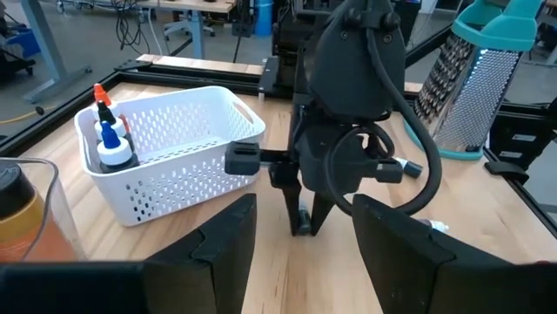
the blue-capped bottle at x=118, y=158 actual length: 4.6 centimeters
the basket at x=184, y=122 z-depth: 42.3 centimeters
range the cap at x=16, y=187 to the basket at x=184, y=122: 24.0 centimeters
